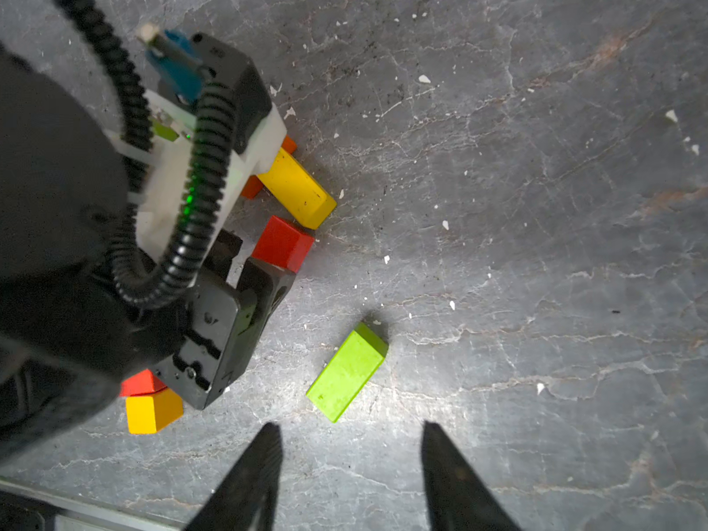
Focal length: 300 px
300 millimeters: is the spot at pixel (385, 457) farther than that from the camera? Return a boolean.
false
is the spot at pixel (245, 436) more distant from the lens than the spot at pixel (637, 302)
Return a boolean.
true
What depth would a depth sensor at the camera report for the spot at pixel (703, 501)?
188 millimeters, roughly.
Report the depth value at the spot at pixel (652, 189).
It's 193 millimeters away.
